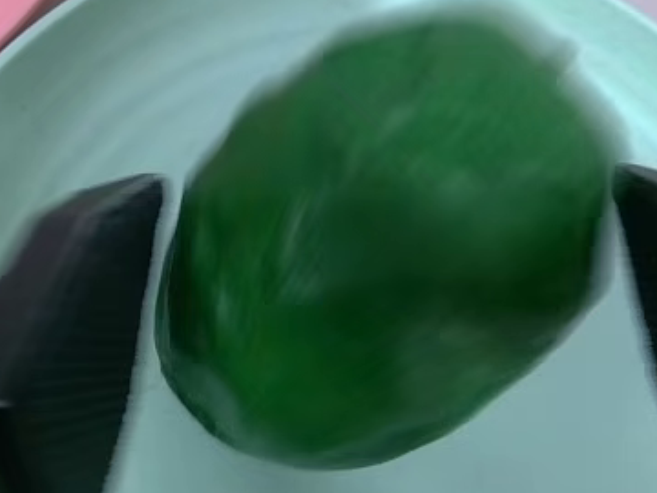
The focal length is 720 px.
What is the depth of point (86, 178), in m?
0.129
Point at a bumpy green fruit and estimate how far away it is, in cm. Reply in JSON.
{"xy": [387, 234], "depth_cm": 8.0}
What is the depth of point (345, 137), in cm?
8.4
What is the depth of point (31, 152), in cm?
12.6
